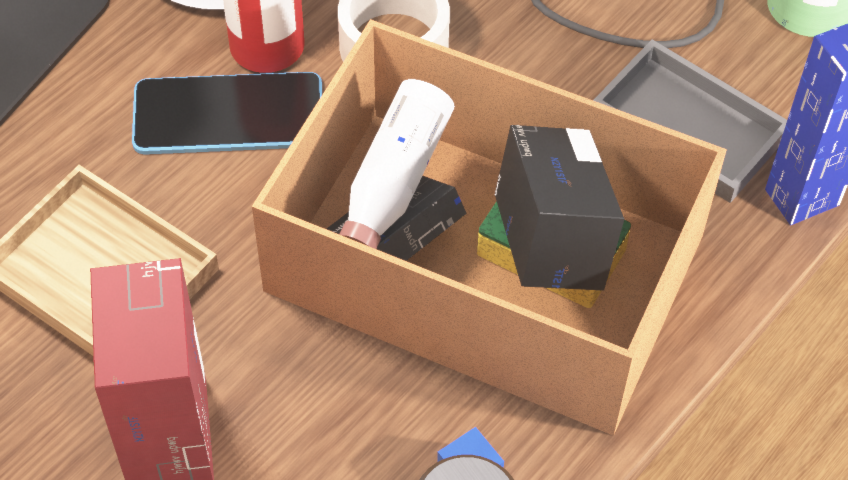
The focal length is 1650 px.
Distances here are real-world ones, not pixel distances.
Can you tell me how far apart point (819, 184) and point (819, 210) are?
0.045 metres

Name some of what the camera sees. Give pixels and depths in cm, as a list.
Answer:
- box (558, 208): 118.2 cm
- bottle (396, 160): 125.4 cm

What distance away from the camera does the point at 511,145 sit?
4.137 feet

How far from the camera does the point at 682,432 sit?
2.163 meters

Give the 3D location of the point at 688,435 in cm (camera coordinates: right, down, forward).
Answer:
(34.7, 25.6, 216.1)

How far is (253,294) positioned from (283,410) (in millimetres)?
107

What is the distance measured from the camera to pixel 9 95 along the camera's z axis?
1.409 metres

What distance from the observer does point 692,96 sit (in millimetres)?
1425

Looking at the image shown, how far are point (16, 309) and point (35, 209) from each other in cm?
8.4

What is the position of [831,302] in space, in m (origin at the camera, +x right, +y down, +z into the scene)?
(0.562, 0.086, 2.275)

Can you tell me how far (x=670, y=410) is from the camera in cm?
126.2

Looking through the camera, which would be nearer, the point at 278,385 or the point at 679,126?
the point at 278,385

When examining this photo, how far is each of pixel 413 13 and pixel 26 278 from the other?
1.363 ft

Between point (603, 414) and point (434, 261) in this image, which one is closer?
point (603, 414)

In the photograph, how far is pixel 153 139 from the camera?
1387 millimetres

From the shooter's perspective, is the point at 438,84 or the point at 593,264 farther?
the point at 438,84

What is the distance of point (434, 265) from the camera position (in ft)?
4.356

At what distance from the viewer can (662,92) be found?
1427mm
